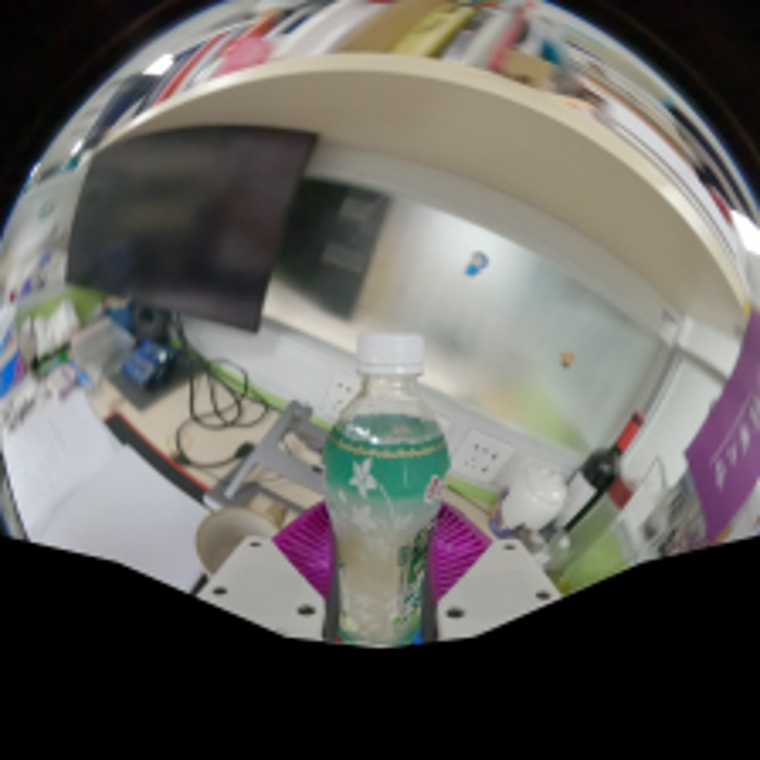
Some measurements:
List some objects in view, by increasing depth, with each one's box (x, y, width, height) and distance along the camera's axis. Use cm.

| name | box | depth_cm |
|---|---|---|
| beige cup | [197, 506, 81, 67] | 24.0 |
| gray metal stand | [204, 400, 122, 112] | 34.2 |
| wine bottle | [556, 414, 89, 119] | 35.9 |
| blue electronic device | [122, 339, 54, 51] | 42.9 |
| black cable | [170, 316, 101, 152] | 45.9 |
| white power socket | [451, 431, 61, 54] | 46.2 |
| white power socket | [319, 373, 41, 48] | 47.8 |

